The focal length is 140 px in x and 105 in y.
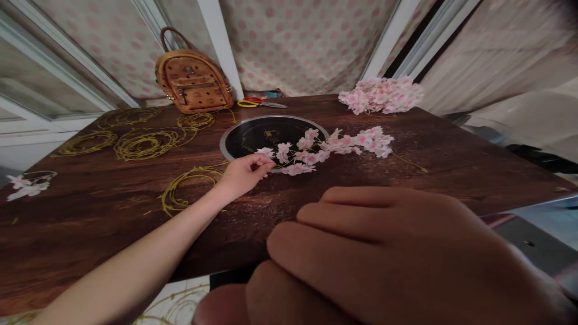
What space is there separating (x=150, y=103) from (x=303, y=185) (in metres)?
0.857

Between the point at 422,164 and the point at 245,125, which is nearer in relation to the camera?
the point at 422,164

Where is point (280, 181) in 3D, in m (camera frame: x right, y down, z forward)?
(-0.005, 0.061, 0.306)

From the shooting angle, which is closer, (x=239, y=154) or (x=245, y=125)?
(x=239, y=154)

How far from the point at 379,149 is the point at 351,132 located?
118 millimetres

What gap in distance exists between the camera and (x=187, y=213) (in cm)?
19.5

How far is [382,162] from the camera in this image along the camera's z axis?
345 mm

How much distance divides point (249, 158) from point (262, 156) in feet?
0.107

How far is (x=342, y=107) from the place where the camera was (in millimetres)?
553

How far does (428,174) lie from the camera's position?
0.320 m

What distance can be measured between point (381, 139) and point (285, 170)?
10.44 inches

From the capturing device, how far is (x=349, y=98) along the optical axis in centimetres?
48.4

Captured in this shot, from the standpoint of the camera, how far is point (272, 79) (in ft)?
2.177

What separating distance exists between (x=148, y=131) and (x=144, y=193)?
277mm

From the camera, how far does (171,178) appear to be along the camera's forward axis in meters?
0.316

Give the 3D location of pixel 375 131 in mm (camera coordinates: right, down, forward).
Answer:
(242, -101, 368)

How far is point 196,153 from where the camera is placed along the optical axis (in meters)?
0.369

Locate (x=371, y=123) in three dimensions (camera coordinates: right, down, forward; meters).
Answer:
(0.298, -0.162, 0.469)

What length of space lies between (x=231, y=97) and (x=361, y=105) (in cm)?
46.3

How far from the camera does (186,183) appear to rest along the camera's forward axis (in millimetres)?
306
